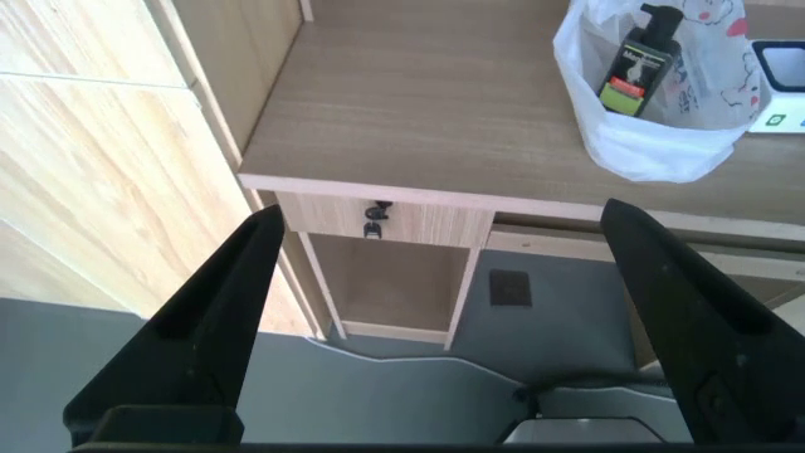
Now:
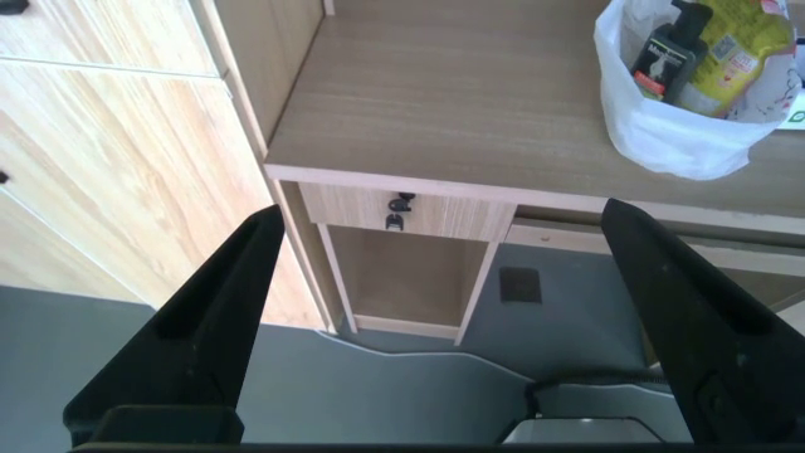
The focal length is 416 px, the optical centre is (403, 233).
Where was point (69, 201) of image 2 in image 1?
[46, 212]
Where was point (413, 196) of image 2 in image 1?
[390, 205]
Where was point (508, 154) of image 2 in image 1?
[485, 160]
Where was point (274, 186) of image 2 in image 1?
[252, 196]
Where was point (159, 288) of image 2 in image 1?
[143, 297]
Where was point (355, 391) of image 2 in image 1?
[344, 398]
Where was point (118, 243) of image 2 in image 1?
[99, 253]
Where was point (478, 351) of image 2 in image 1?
[468, 356]
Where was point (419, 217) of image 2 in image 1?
[398, 224]
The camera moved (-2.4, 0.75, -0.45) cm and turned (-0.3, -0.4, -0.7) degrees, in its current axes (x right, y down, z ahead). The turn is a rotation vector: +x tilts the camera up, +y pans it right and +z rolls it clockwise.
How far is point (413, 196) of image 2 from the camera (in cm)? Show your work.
In image 1: (390, 205)
Lens distortion: small
Corrected for the turn = (390, 205) rotated by (0.3, 0.4, 0.7) degrees = (393, 203)
Parallax in x = 393 - 413 = -20 px
Pixels from centre = 393 - 403 = -10 px
Depth = (focal length × move right - pixels from centre × move ahead) / parallax = (416 × (-2.4) - (-10) × (-0.45)) / (-20) = (-998.4 - 4.5) / (-20) = -1002.9 / (-20) = 50.1 cm
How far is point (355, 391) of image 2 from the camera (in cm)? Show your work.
In image 1: (344, 398)
Lens distortion: small
Corrected for the turn = (344, 398) rotated by (0.3, 0.4, 0.7) degrees = (345, 395)
Parallax in x = 345 - 355 = -10 px
Pixels from centre = 345 - 403 = -58 px
Depth = (focal length × move right - pixels from centre × move ahead) / parallax = (416 × (-2.4) - (-58) × (-0.45)) / (-10) = (-998.4 - 26.1) / (-10) = -1024.5 / (-10) = 102.5 cm
